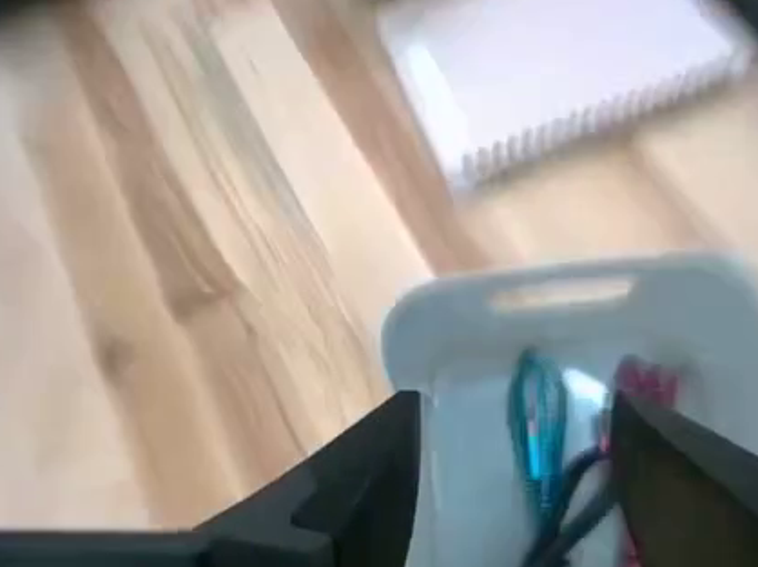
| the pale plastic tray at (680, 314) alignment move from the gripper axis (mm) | right 76 and down 26 |
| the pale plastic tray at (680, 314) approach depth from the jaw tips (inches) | 4.8 |
